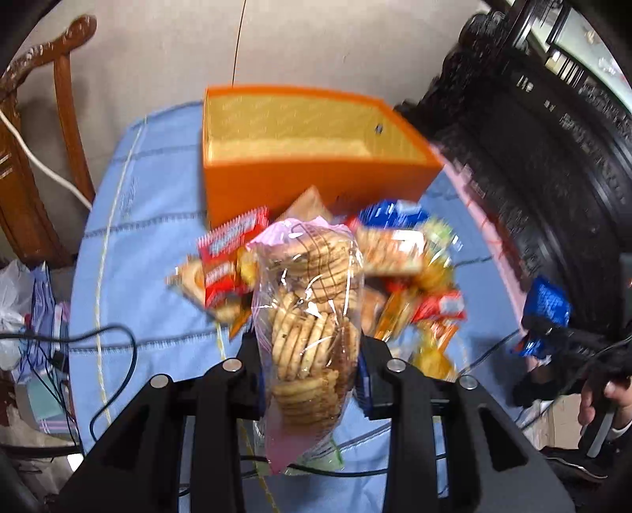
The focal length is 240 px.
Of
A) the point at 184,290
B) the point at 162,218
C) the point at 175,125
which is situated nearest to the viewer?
the point at 184,290

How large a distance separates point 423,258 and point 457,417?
212mm

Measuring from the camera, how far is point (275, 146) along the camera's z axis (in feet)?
1.325

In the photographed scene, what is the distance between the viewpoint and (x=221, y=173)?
0.205 meters

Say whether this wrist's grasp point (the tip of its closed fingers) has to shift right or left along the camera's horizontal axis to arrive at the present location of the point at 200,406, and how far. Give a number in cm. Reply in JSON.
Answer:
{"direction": "left", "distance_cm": 3.3}

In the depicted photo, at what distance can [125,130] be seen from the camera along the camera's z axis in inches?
14.58

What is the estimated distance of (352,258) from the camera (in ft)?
0.345

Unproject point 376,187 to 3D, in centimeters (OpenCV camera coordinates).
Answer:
(8.3, -9.8, 30.7)

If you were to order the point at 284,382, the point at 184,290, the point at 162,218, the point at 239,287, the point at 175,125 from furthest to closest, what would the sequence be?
1. the point at 175,125
2. the point at 162,218
3. the point at 184,290
4. the point at 239,287
5. the point at 284,382

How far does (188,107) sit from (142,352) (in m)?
0.484

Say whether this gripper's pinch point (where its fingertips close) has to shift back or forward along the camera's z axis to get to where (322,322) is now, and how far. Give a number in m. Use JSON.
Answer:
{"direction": "back", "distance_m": 0.039}

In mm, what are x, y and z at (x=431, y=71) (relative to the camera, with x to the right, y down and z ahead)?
(311, -502, 439)

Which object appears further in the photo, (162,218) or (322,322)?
(162,218)

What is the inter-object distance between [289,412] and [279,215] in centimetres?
24.2

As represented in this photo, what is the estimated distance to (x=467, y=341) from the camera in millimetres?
299

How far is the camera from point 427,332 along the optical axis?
281 mm

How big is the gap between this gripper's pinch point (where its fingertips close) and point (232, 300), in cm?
12.6

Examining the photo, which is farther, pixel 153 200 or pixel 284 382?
pixel 153 200

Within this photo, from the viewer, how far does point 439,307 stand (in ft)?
0.895

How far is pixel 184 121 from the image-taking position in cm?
38.5

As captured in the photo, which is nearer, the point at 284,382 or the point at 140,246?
the point at 284,382

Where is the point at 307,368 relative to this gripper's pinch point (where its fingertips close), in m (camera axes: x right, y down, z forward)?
(-0.002, 0.005, -0.046)

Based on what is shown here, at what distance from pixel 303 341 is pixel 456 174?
64.6 cm

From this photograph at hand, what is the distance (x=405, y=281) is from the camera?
0.268 m

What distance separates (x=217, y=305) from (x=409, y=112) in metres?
0.561

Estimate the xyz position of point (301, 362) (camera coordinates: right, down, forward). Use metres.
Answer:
(-0.005, 0.038, 0.086)

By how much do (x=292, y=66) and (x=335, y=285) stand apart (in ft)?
1.703
